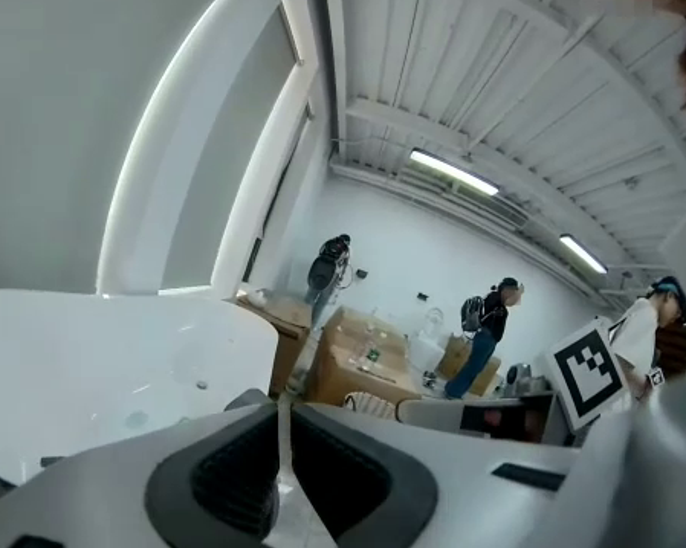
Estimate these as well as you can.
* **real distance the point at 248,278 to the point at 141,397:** 192.1 cm
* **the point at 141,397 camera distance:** 60.0 cm
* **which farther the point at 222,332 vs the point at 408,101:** The point at 408,101
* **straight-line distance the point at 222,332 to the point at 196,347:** 16.2 cm
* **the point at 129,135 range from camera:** 56.3 cm
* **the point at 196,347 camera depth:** 98.3 cm
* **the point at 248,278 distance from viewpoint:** 244.4 cm
